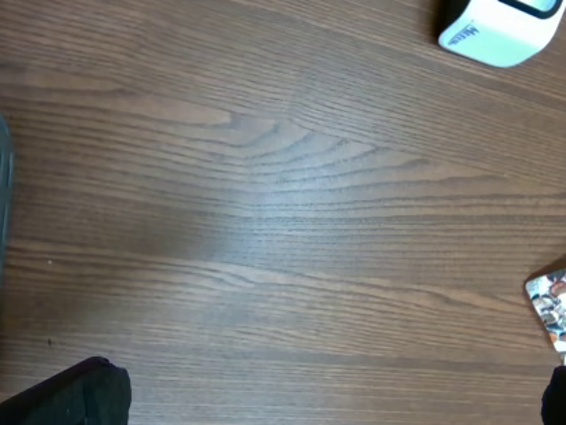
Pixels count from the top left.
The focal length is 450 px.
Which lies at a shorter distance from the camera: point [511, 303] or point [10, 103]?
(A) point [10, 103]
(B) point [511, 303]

A

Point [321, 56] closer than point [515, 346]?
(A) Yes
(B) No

A

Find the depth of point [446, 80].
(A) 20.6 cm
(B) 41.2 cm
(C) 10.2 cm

B

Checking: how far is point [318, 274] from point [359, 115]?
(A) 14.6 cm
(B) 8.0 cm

A

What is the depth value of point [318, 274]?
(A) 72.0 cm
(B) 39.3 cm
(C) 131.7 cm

B

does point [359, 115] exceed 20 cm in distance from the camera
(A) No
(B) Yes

B

